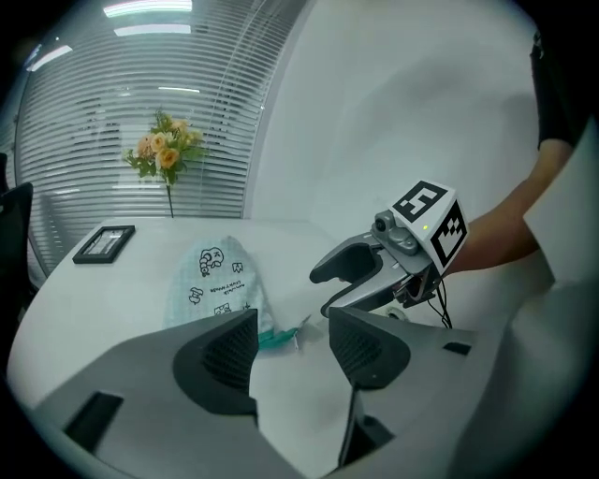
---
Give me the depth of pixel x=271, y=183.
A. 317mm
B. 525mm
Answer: B
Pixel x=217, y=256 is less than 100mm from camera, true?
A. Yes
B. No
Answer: B
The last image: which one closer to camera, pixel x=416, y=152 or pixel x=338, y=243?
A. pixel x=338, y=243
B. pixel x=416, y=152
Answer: B
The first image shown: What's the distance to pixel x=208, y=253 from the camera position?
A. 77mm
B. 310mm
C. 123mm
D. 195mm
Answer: D
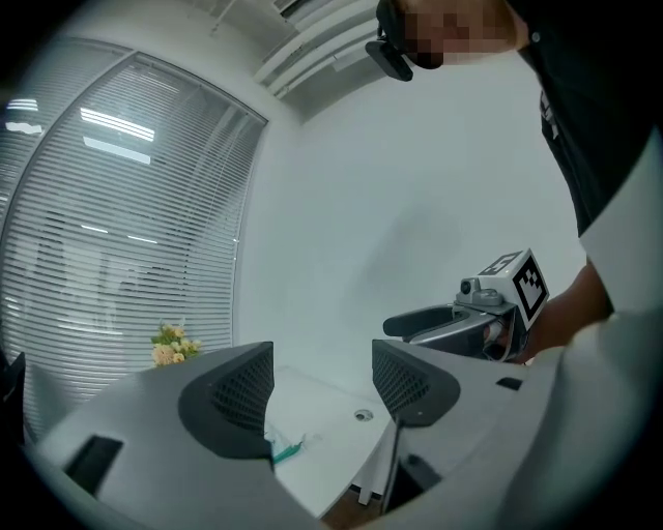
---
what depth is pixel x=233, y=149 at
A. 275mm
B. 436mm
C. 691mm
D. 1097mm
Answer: C
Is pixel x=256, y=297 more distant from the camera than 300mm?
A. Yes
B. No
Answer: A
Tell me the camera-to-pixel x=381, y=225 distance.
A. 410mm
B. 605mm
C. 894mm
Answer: B
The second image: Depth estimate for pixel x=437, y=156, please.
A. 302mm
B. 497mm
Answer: B
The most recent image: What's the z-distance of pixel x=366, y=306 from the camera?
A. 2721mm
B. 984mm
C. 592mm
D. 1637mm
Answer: C
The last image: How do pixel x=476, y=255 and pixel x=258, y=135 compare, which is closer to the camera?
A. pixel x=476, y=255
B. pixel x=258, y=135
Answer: A
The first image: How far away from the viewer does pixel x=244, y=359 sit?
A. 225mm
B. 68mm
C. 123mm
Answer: B
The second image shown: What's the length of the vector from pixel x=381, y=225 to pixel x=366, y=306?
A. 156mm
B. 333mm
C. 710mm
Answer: B
